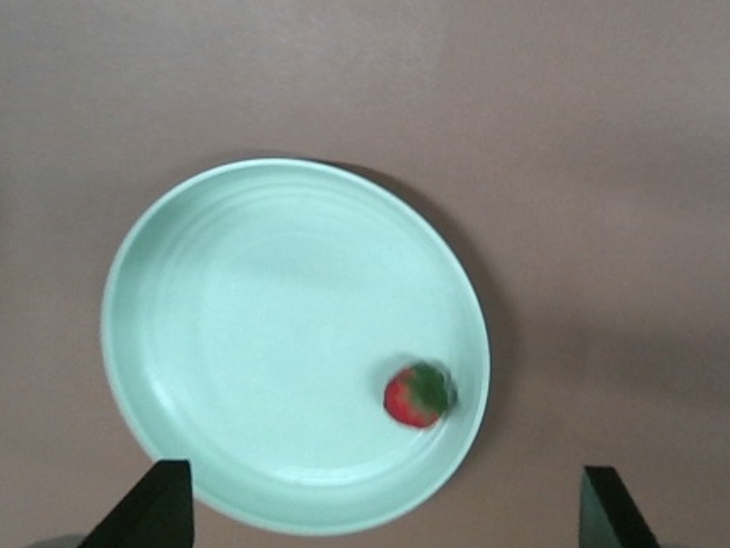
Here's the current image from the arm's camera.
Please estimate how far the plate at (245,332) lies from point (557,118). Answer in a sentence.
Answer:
The distance of the plate at (245,332) from point (557,118) is about 0.194 m.
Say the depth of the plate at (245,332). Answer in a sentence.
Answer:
The plate at (245,332) appears at a camera distance of 0.360 m.
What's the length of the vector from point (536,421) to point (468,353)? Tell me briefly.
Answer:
Straight-line distance, point (536,421) to point (468,353): 0.058 m.
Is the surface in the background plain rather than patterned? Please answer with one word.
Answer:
Yes
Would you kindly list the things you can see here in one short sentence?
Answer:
I can see a pale green plate, a red strawberry with a green top, and two dark gripper fingers on a brownish surface.
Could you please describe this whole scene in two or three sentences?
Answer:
A round, pale mint-green plate rests on a plain brownish surface, with a single red strawberry with a green top sitting on it towards the lower right. Two dark gripper fingers reach in from the bottom edge of the photo.
